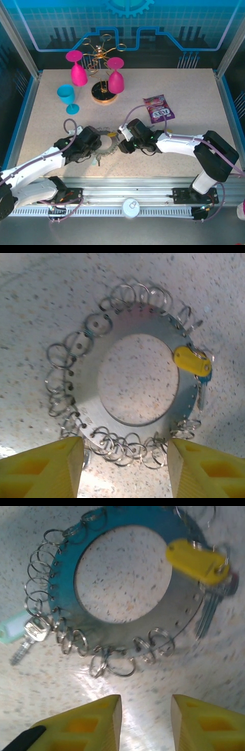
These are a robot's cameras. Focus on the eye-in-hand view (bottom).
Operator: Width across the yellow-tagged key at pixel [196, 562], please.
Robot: 2.2 cm wide.
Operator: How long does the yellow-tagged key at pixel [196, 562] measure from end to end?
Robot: Somewhere around 4.9 cm.
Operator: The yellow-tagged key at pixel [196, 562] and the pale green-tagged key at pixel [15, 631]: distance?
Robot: Straight line: 17.0 cm.
